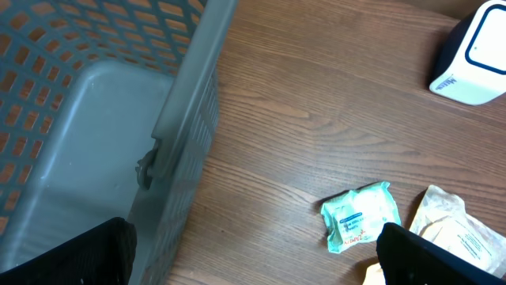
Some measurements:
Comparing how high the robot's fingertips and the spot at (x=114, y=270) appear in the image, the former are higher.
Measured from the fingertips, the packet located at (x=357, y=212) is 31.6 centimeters away.
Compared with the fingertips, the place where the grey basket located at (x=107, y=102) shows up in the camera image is higher.
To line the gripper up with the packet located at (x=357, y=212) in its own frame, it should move 14.9 centimeters to the right and 17.8 centimeters down.
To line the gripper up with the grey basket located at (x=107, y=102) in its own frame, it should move 22.7 centimeters to the left and 4.5 centimeters down.
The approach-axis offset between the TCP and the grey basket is 31.3 centimeters.
